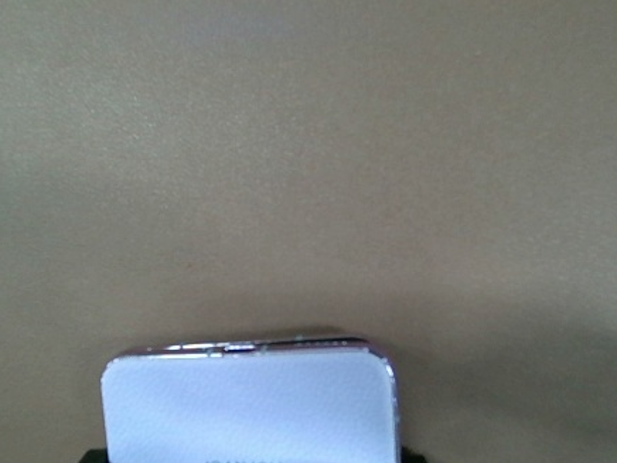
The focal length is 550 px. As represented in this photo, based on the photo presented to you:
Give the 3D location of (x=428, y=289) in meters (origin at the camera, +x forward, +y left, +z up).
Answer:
(0.148, -0.032, -0.016)

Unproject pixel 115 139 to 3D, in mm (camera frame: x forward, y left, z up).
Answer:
(151, 53, 25)

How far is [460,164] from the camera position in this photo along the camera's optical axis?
0.148 m

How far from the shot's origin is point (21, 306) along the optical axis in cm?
15.2

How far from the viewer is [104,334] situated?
15.1 cm

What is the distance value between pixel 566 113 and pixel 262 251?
0.088 m

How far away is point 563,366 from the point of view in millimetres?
146

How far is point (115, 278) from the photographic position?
151 millimetres

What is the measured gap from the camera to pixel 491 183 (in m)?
0.147

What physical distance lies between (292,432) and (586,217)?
3.74 inches

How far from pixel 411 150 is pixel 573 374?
0.245ft

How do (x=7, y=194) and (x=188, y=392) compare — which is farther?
(x=7, y=194)

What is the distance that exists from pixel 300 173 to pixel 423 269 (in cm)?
4.2

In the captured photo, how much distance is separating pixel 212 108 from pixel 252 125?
0.039 feet

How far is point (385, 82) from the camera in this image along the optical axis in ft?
0.488

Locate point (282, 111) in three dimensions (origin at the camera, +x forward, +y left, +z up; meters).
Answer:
(0.150, 0.007, 0.032)

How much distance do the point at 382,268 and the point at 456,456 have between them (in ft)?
0.184

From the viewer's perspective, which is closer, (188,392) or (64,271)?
(188,392)

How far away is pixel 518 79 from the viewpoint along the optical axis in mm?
148

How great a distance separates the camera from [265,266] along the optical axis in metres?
0.149
